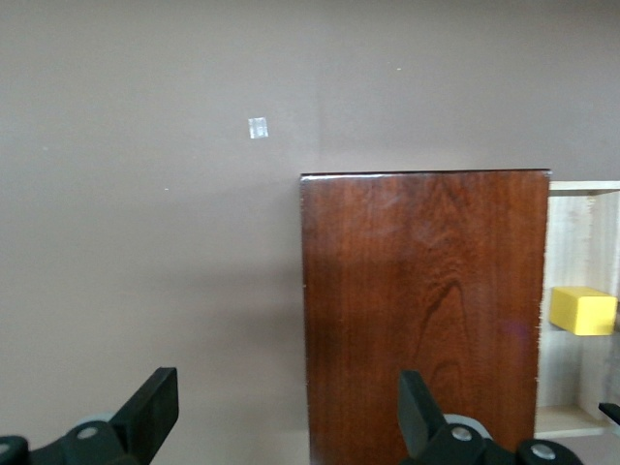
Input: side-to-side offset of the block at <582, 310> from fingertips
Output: It's 33.7 cm right.
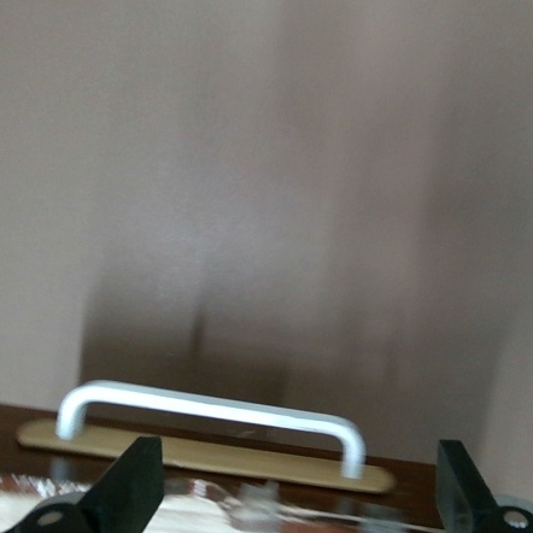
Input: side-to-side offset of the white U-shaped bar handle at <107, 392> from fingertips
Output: It's 11.4 cm left.
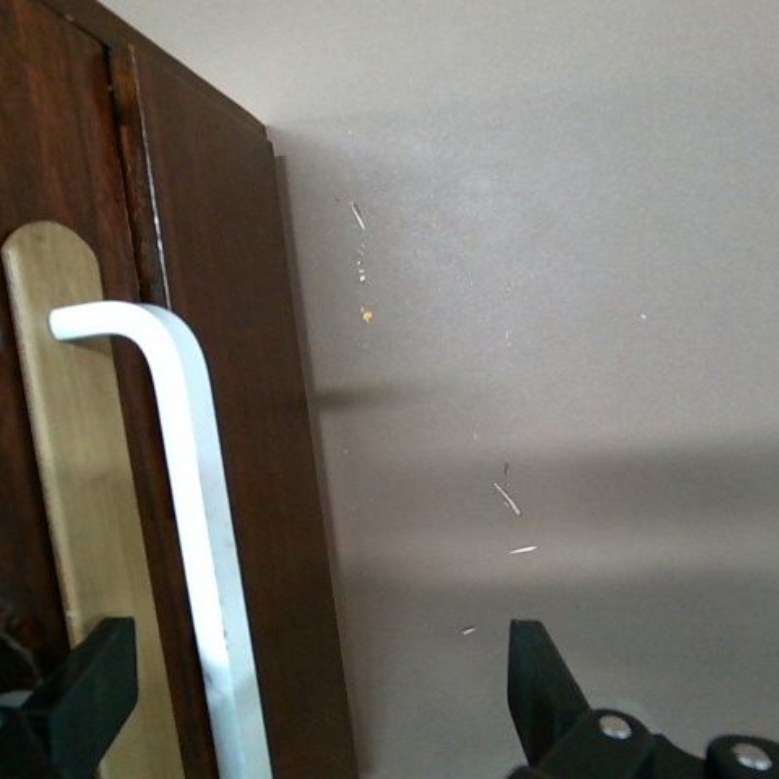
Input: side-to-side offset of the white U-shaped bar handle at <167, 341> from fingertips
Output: It's 3.2 cm left.
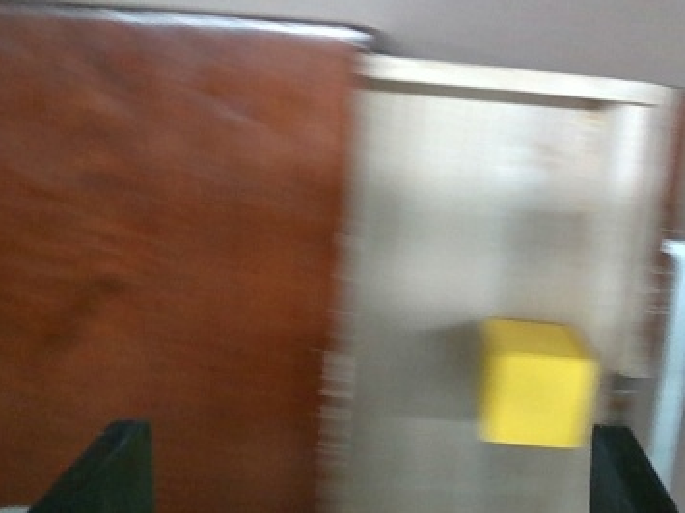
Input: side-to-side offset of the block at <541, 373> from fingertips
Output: It's 7.0 cm right.
